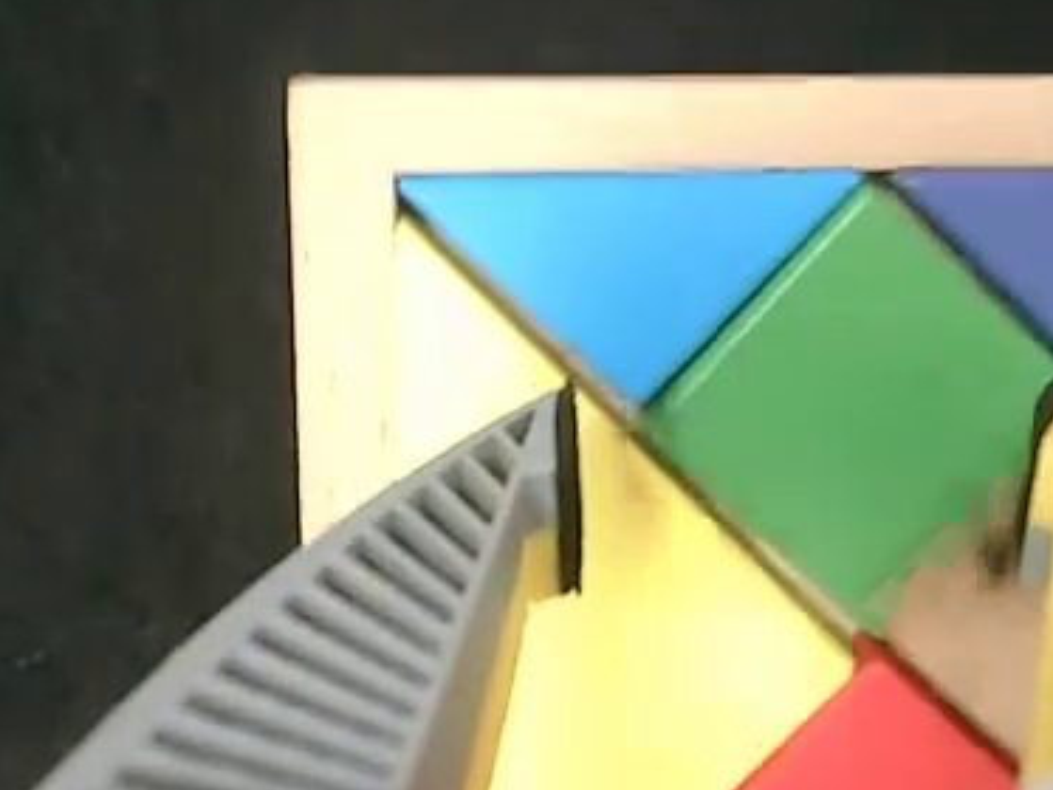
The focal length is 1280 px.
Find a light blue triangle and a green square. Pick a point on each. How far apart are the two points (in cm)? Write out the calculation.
Light blue triangle: pixel (630, 266), depth ≈ 13.8 cm
Green square: pixel (856, 407), depth ≈ 14.0 cm
Gap in the image plane ≈ 2.9 cm
Depth gap = 14.0 − 13.8 = 0.2 cm
Distance = √(gap in the image plane² + depth gap²) = √(2.9² + 0.2²) = 2.9 cm
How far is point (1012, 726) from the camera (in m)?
0.145
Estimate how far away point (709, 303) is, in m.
0.139
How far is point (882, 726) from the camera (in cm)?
14.4
